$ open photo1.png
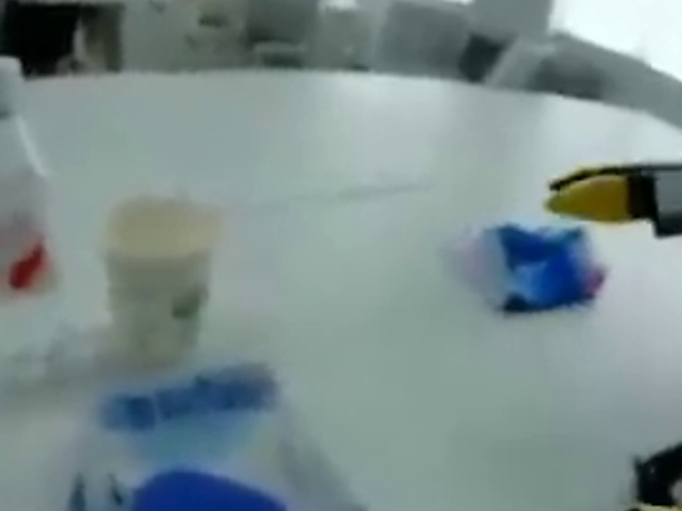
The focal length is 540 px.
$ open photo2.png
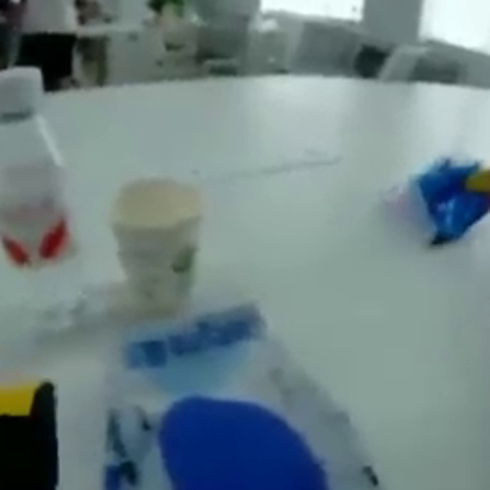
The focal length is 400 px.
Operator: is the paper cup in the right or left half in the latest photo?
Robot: Left
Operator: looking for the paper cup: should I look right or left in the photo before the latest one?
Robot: Left
